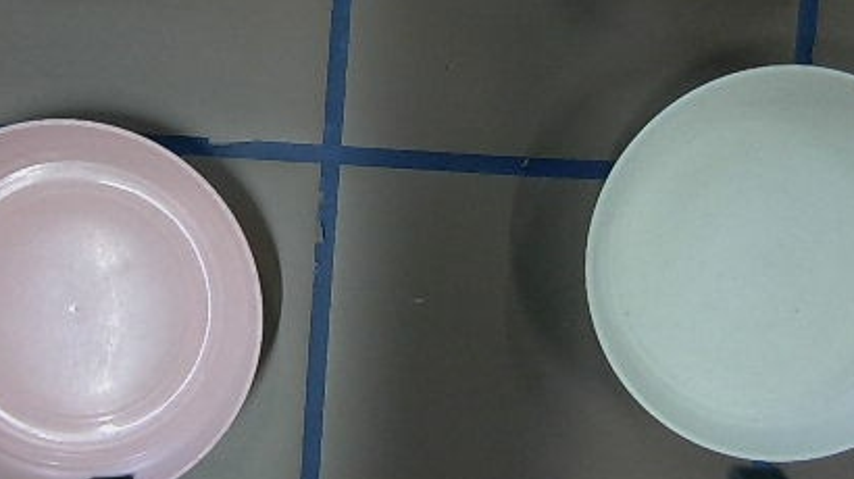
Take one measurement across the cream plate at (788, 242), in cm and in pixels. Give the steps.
Physical size ~ 19.8 cm
Edge pixels: (784, 67), (784, 459)
Apparent size = 459 - 67 = 392 px
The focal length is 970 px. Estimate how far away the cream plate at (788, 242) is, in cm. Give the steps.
Distance = focal length * physical size / apparent size = 970 * 19.8 / 392 = 49.0 cm
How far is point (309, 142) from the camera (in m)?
0.51
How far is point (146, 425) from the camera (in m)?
0.51
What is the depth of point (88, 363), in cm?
51.1
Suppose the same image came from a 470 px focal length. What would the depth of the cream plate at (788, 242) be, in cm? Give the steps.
Distance = focal length * physical size / apparent size = 470 * 19.8 / 392 = 23.7 cm
